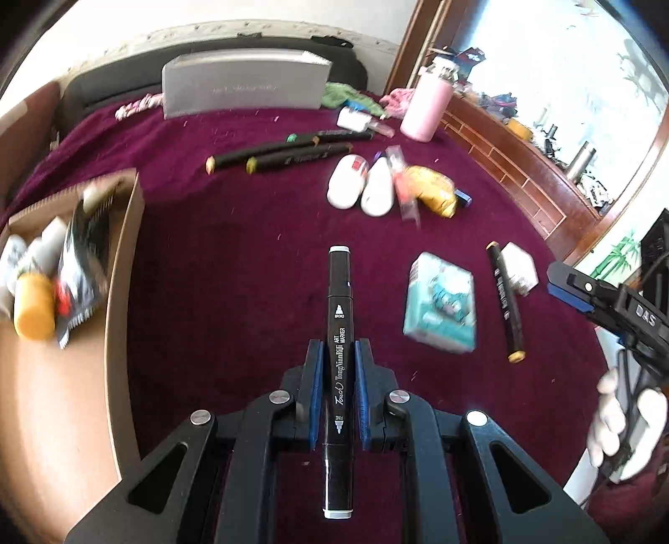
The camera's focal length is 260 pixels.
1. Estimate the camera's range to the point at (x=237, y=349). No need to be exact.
~0.14 m
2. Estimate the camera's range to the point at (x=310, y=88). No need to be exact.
~0.35 m
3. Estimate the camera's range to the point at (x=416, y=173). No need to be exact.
~0.28 m
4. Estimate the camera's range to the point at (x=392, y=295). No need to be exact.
~0.19 m
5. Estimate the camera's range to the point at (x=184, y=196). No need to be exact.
~0.20 m
